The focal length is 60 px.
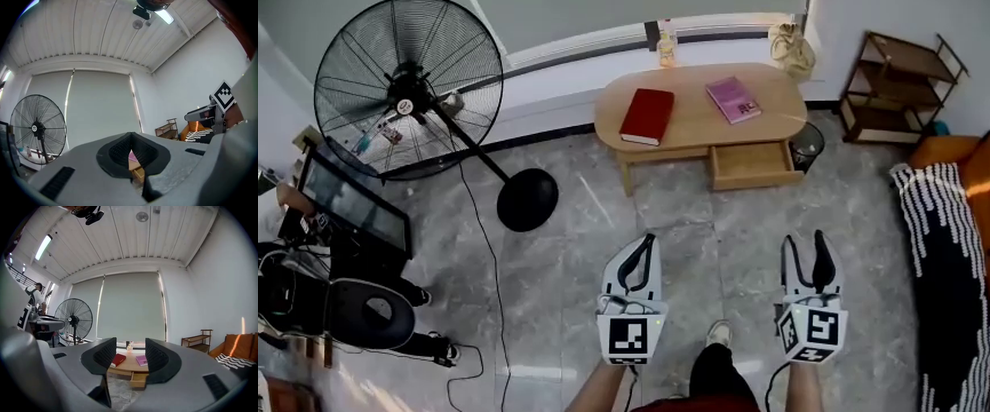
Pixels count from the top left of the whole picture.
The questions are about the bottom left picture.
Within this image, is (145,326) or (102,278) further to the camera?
(102,278)

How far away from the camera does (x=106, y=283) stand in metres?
1.759

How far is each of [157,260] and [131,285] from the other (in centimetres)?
110.9

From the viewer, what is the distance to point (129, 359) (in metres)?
0.810

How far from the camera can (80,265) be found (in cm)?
158.0

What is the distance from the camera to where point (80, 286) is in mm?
1939

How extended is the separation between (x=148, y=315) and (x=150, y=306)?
233 mm

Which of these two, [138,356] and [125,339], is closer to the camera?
[138,356]

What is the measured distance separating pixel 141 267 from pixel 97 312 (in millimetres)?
1816

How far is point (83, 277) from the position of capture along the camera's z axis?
187.3cm

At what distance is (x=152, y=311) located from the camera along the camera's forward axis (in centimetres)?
142.2

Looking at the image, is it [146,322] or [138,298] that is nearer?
[146,322]

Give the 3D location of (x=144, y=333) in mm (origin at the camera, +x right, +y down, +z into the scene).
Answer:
(322, 586, 1324)

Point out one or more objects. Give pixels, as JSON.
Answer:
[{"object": "table", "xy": [129, 366]}, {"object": "drawer", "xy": [139, 379]}]

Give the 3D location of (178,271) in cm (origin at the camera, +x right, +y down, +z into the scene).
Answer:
(148.4, -114.6, 138.4)

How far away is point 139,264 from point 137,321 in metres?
1.601

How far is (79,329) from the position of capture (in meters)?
0.844

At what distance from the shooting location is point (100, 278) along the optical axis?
6.089 feet
